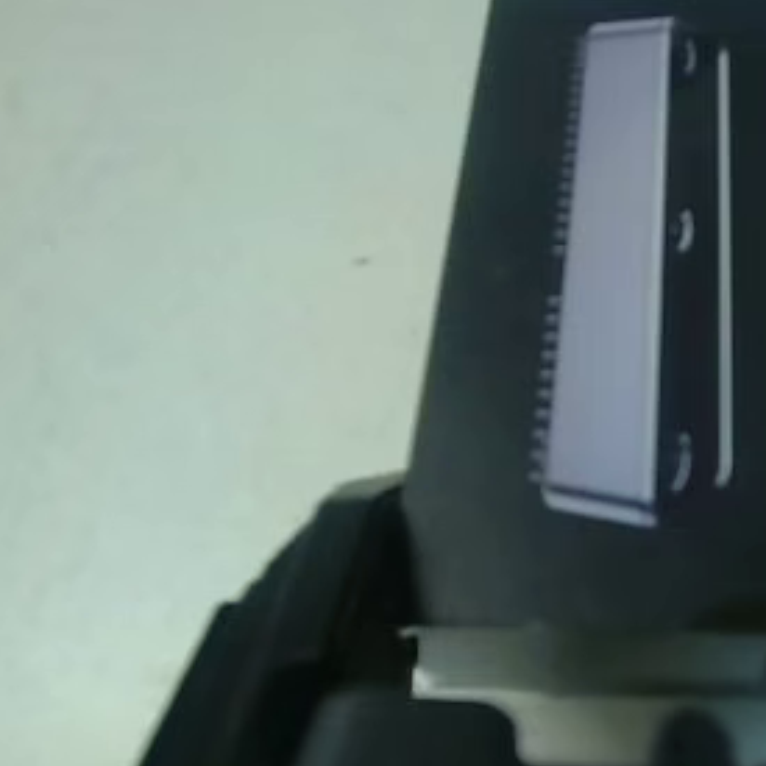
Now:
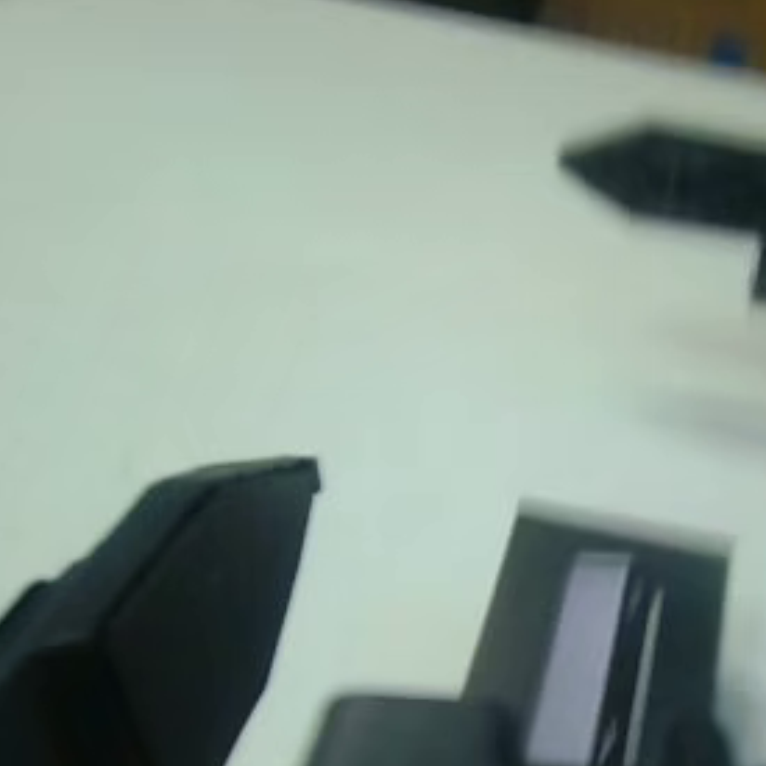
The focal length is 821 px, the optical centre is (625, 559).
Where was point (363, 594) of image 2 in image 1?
[332, 180]
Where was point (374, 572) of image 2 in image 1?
[340, 149]
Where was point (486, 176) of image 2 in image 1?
out of view
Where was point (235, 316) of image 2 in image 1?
out of view
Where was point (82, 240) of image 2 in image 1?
out of view
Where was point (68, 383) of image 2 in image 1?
out of view
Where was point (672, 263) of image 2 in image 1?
out of view
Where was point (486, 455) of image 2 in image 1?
out of view
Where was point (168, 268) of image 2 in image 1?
out of view
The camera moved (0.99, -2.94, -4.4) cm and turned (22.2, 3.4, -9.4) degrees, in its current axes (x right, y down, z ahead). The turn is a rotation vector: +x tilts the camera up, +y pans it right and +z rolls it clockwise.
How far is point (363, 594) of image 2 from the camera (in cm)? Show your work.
Same point in image 1: (332, 180)
Lens distortion: small
With the camera's turn undone = (332, 180) rotated by (-22.2, -3.4, 9.4) degrees = (345, 475)
Parallax in y = 475 − 594 = -119 px
Pixels from centre = 475 − 559 = -84 px
Depth = (focal length × move down − pixels from centre × move ahead) / parallax = (821 × (-2.94) − (-84) × (-4.4)) / (-119) = (-2413.74 − 369.6) / (-119) = -2783.34 / (-119) = 23.4 cm
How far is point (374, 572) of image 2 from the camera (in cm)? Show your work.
Same point in image 1: (340, 149)
Lens distortion: small
With the camera's turn undone = (340, 149) rotated by (-22.2, -3.4, 9.4) degrees = (360, 452)
Parallax in y = 452 − 572 = -120 px
Pixels from centre = 452 − 559 = -107 px
Depth = (focal length × move down − pixels from centre × move ahead) / parallax = (821 × (-2.94) − (-107) × (-4.4)) / (-120) = (-2413.74 − 470.8) / (-120) = -2884.54 / (-120) = 24.0 cm
